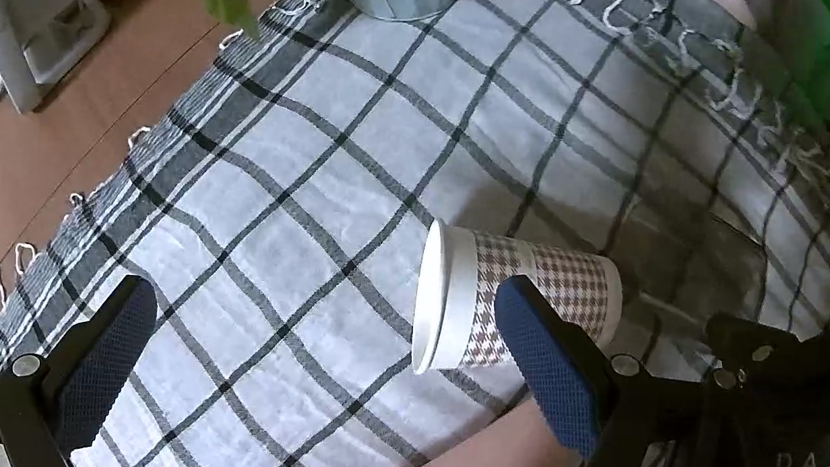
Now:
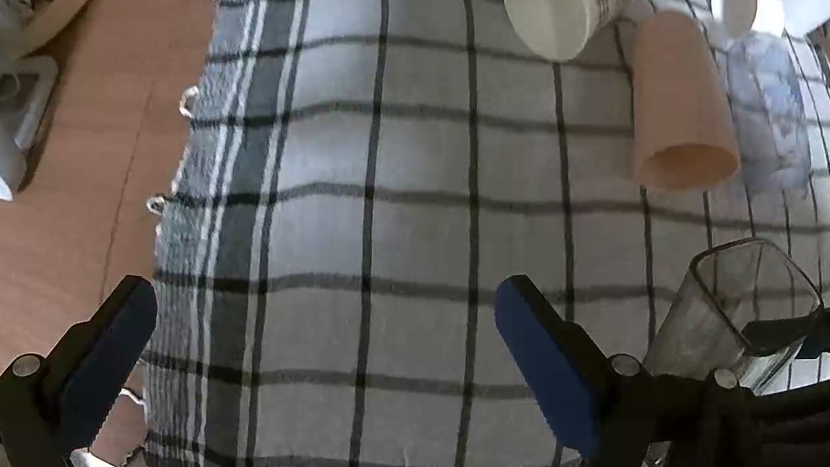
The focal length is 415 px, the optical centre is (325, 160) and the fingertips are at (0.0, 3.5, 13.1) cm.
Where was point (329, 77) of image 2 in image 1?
[217, 200]
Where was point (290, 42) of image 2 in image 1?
[223, 140]
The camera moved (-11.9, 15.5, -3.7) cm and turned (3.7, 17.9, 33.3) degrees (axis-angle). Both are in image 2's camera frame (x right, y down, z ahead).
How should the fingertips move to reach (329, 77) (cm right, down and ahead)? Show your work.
Match in image 1: (217, 200)
Lens distortion: small
Corrected for the turn = (217, 200) rotated by (-3.7, -17.9, -33.3) degrees = (123, 334)
Disparity in y = 334 - 77 = 257 px
Pixels from centre = 334 - 160 = 174 px
Depth = (focal length * move down - pixels from centre * move ahead) / disparity = (415 * 15.5 - 174 * (-3.7)) / 257 = (6432.5 - (-643.8)) / 257 = 7076.3 / 257 = 27.5 cm
Right of the camera = (x - centre x) * depth / focal length = (329 - 325) * 27.5 / 415 = 0.3 cm
Down from the camera = (y - centre y) * depth / focal length = (77 - 160) * 27.5 / 415 = -5.5 cm
From the fingertips = (right, down, depth) - fingertips = (0.3, -5.5, 27.5) - (0.0, 3.5, 13.1) = (0.3, -9.0, 14.4) cm
Between the fingers? no
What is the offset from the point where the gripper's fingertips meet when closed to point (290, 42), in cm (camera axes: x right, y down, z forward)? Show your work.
Match in image 1: (223, 140)
Lens distortion: small
Corrected for the turn = (223, 140) rotated by (-3.7, -17.9, -33.3) degrees = (91, 273)
Disparity in y = 273 - 42 = 231 px
Pixels from centre = 273 - 160 = 113 px
Depth = (focal length * move down - pixels from centre * move ahead) / disparity = (415 * 15.5 - 113 * (-3.7)) / 231 = (6432.5 - (-418.1)) / 231 = 6850.6 / 231 = 29.7 cm
Right of the camera: about -2.6 cm
Down from the camera: about -8.7 cm
From the fingertips = (right, down, depth) - fingertips = (-2.6, -8.7, 29.7) - (0.0, 3.5, 13.1) = (-2.6, -12.2, 16.6) cm
Between the fingers? no
